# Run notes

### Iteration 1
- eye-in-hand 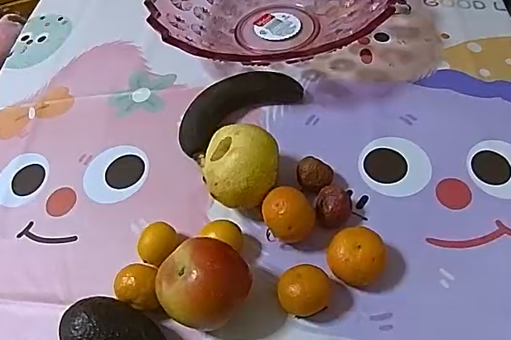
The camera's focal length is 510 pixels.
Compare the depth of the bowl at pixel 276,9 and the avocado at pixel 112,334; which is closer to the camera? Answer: Closer: the avocado

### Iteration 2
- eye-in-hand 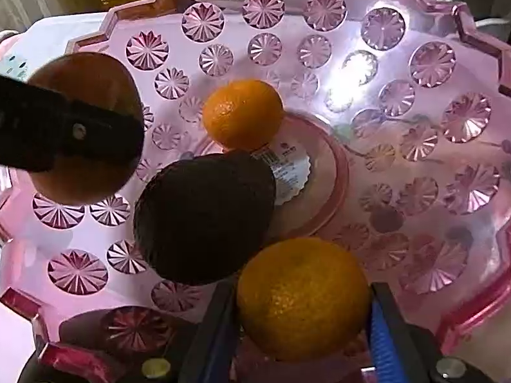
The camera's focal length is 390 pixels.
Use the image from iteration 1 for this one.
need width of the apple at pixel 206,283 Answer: Somewhere near 6.9 cm.
